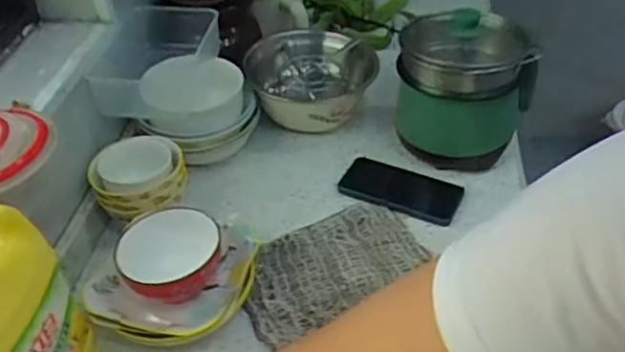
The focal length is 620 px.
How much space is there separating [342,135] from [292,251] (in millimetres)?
261

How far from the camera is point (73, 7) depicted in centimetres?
87.9

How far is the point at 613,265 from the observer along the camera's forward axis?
8.78 inches

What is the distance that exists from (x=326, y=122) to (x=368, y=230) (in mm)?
228

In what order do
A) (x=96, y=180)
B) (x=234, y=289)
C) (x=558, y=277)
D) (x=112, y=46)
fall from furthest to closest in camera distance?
1. (x=112, y=46)
2. (x=96, y=180)
3. (x=234, y=289)
4. (x=558, y=277)

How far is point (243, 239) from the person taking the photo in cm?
73.7

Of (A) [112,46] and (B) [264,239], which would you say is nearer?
(B) [264,239]

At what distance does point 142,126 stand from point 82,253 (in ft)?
0.63

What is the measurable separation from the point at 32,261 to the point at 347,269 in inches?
14.37

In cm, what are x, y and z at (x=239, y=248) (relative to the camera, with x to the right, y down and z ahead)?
(-8.7, 8.6, 73.9)

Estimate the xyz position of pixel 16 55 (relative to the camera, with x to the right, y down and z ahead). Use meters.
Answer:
(-0.385, -0.157, 0.804)

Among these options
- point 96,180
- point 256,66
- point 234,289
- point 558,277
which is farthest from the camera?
point 256,66

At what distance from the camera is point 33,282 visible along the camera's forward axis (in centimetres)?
55.0

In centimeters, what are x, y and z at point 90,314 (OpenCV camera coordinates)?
(-23.9, 14.9, 66.5)

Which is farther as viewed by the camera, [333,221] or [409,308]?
[333,221]

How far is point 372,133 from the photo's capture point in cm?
100.3

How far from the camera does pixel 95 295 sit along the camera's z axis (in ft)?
2.23

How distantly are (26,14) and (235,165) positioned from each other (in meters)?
0.35

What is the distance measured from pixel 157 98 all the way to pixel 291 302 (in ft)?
1.19

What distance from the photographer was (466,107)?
0.81 meters

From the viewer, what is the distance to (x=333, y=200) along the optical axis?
0.88 metres

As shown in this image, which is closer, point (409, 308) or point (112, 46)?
point (409, 308)

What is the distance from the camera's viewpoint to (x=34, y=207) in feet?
2.42
